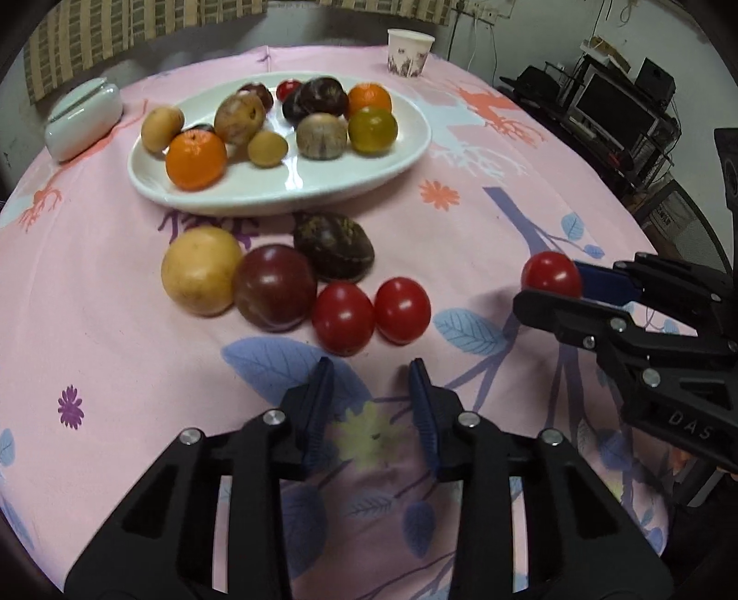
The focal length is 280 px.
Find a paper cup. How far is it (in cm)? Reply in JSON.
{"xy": [401, 51], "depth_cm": 30.5}
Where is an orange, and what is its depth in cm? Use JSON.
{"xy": [198, 155], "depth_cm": 14.3}
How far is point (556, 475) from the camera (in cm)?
4.8
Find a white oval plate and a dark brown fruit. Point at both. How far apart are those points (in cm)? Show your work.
White oval plate: at (239, 184), depth ≈ 17.1 cm
Dark brown fruit: at (275, 284), depth ≈ 11.1 cm
Offset across the image ≈ 8.8 cm
Depth offset = 17.1 - 11.1 = 6.0 cm
Distance = √(offset across the image² + depth offset²) = √(8.8² + 6.0²) = 10.7 cm
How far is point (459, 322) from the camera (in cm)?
15.1
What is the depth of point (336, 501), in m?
0.096
